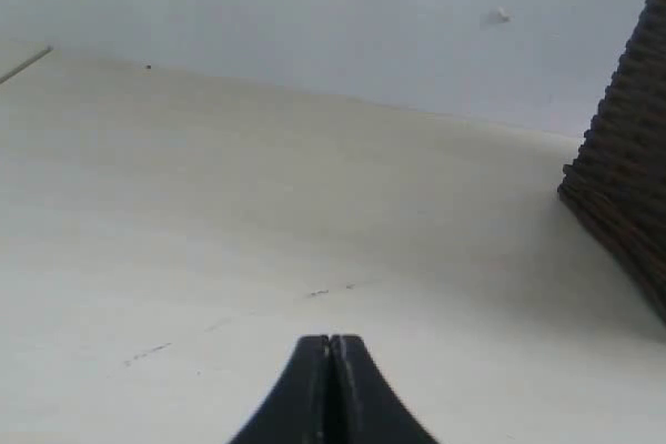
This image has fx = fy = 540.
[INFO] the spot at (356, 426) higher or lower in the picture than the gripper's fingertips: Lower.
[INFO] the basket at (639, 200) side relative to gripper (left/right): Right.
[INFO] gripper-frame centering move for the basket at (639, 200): Right 26 centimetres and down 7 centimetres.
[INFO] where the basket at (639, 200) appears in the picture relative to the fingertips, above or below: Above.
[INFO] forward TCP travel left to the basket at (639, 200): 34 centimetres.
